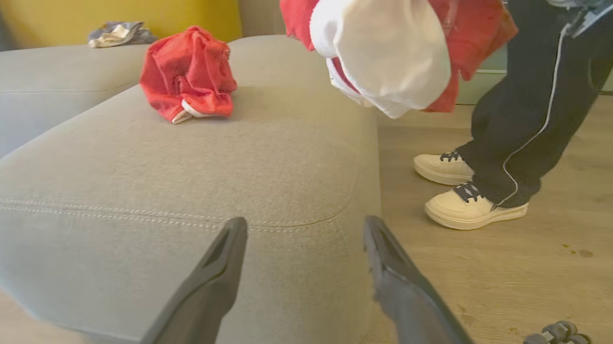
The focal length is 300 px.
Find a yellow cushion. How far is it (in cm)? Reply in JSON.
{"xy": [53, 9], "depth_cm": 111.5}
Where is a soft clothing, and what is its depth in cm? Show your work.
Pixel: (187, 82)
Edges: (140, 80), (230, 68)
Size in pixels = √((230 - 140)² + (80 - 68)²) = 91 px
Actual size ≈ 12.4 cm
Depth = focal length · actual size / size in pixels = 300 · 12.4 / 91 = 40.9 cm
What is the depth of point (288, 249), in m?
0.30
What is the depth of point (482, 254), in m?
0.71
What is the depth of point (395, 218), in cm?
82.4
